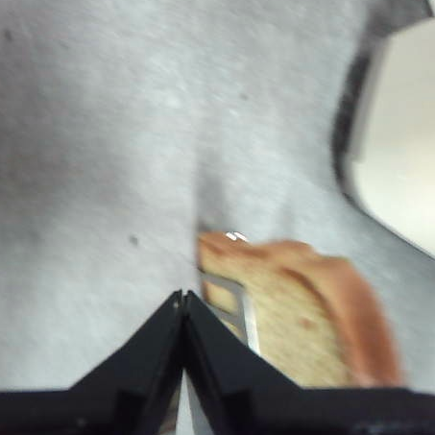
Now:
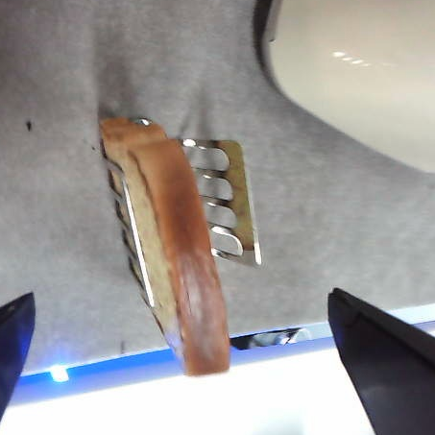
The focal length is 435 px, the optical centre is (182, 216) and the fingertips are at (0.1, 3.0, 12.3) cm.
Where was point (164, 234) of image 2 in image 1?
[360, 360]
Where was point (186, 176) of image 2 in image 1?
[371, 298]
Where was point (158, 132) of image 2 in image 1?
[306, 249]
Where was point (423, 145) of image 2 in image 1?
out of view
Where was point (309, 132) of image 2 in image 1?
[383, 246]
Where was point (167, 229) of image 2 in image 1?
[364, 354]
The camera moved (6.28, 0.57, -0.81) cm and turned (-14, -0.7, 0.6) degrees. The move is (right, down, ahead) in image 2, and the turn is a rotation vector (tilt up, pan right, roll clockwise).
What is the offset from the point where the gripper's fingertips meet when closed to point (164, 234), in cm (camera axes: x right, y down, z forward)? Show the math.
Match in image 1: (360, 360)
Lens distortion: small
Corrected for the turn = (360, 360) rotated by (14, 0.7, -0.6) degrees = (358, 247)
Parallax in x = 358 - 164 = 194 px
Pixels from centre = 358 - 182 = 176 px
Depth = (focal length * move right - pixels from centre * move ahead) / parallax = (435 * 6.28 - 176 * (-0.81)) / 194 = (2731.8 - (-142.56)) / 194 = 2874.36 / 194 = 14.8 cm
Right of the camera = (x - centre x) * depth / focal length = (164 - 182) * 14.8 / 435 = -0.6 cm
Down from the camera = (y - centre y) * depth / focal length = (234 - 216) * 14.8 / 435 = 0.6 cm
From the fingertips = (right, down, depth) - fingertips = (-0.6, 0.6, 14.8) - (0.1, 3.0, 12.3) = (-0.7, -2.4, 2.5) cm
Would the fingertips close on that exact spot? no
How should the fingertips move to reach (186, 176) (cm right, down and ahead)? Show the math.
Match in image 1: (371, 298)
Lens distortion: small
Corrected for the turn = (371, 298) rotated by (14, 0.7, -0.6) degrees = (375, 189)
Parallax in x = 375 - 186 = 189 px
Pixels from centre = 375 - 182 = 193 px
Depth = (focal length * move right - pixels from centre * move ahead) / parallax = (435 * 6.28 - 193 * (-0.81)) / 189 = (2731.8 - (-156.33)) / 189 = 2888.13 / 189 = 15.3 cm
Right of the camera = (x - centre x) * depth / focal length = (186 - 182) * 15.3 / 435 = 0.1 cm
Down from the camera = (y - centre y) * depth / focal length = (176 - 216) * 15.3 / 435 = -1.4 cm
From the fingertips = (right, down, depth) - fingertips = (0.1, -1.4, 15.3) - (0.1, 3.0, 12.3) = (0.0, -4.4, 3.0) cm
Would the fingertips close on that exact spot? no
